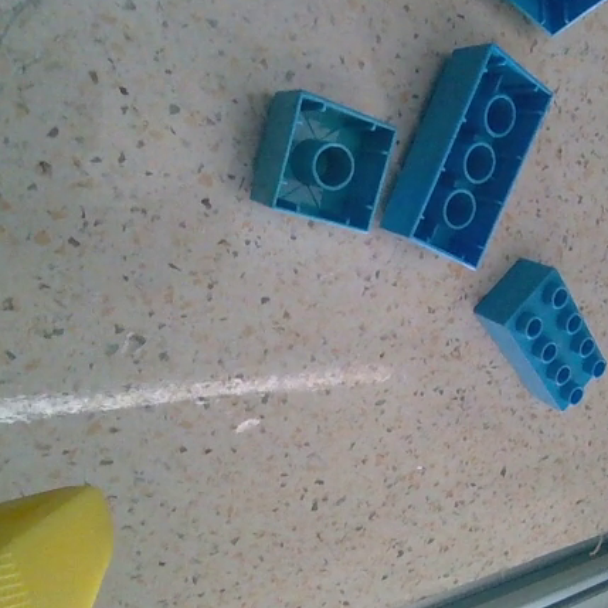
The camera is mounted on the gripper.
[request] Which way in the image, up or down, should the robot move the blue lego located at x=530, y=315 to put it at the blue brick located at x=489, y=105?
[reply] Up
[request] In this photo, is the blue lego located at x=530, y=315 on the right or the left side of the gripper?
[reply] Right
[request] With the gripper held still, would the blue brick located at x=489, y=105 need to move right to line up with it? (Y/N)
[reply] N
